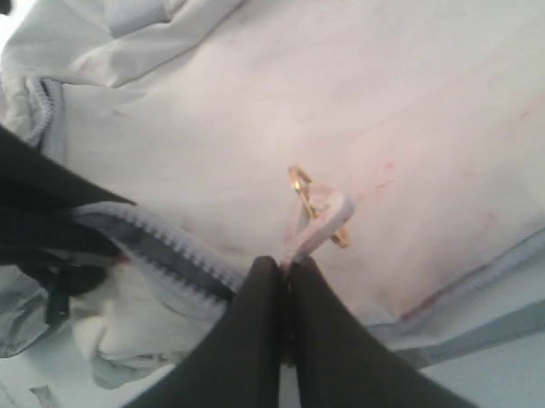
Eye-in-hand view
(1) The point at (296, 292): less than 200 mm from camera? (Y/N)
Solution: Y.
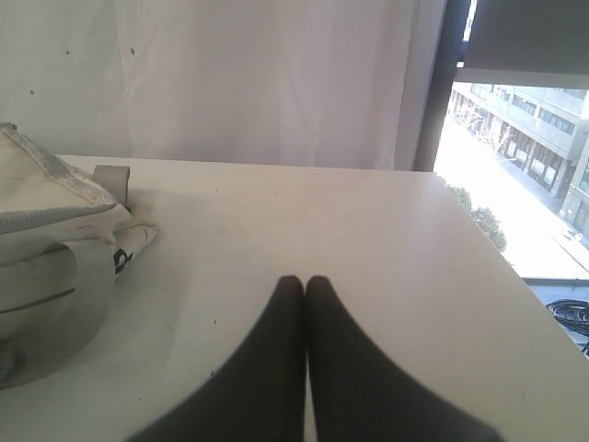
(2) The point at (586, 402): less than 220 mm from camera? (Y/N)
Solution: N.
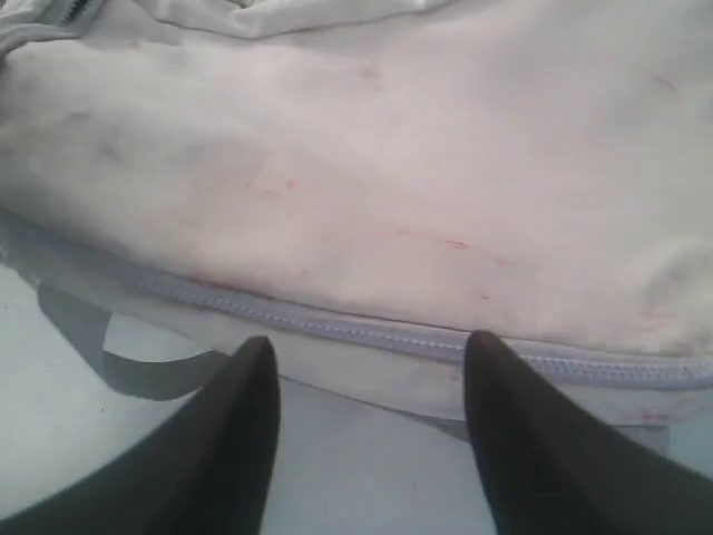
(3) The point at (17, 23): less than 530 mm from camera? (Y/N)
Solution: Y.
